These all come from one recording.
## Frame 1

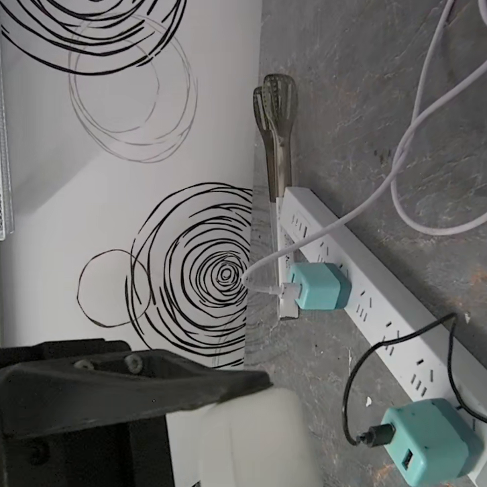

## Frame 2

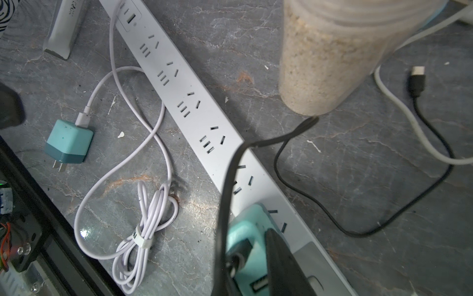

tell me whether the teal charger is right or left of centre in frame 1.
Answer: right
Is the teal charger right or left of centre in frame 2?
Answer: left
